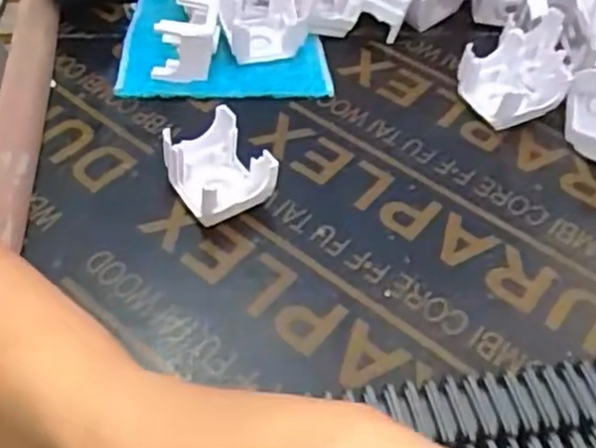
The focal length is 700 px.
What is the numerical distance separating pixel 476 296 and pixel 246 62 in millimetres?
223

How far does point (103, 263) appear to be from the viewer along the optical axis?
374 millimetres

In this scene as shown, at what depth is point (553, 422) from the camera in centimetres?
32.1

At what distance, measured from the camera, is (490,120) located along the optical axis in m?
0.477

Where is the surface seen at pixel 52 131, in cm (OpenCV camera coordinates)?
(-15.7, -5.9, 43.1)

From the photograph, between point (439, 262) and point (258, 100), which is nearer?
point (439, 262)

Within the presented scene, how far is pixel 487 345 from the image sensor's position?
37.4cm

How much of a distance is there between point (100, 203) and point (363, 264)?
15.4 cm

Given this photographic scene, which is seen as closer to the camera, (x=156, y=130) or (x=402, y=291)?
(x=402, y=291)

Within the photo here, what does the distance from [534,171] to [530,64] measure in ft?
0.317

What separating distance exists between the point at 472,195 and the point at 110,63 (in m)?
0.259

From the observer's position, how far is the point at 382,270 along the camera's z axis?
395mm

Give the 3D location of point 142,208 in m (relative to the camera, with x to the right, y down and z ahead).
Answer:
(-0.090, -0.009, 0.400)

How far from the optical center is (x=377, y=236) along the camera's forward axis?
41.0 cm

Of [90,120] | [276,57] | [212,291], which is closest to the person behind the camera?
[212,291]

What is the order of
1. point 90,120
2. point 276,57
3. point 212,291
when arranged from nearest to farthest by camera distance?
point 212,291 → point 90,120 → point 276,57

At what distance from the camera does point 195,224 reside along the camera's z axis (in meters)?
0.397

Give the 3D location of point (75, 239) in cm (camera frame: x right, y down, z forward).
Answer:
(-12.3, 0.9, 38.1)

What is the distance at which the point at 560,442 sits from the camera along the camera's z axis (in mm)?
316

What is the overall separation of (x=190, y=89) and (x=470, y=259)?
0.208m

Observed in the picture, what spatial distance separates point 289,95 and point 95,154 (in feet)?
0.453

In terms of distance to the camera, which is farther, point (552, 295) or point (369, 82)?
point (369, 82)

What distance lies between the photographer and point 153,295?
1.201 feet
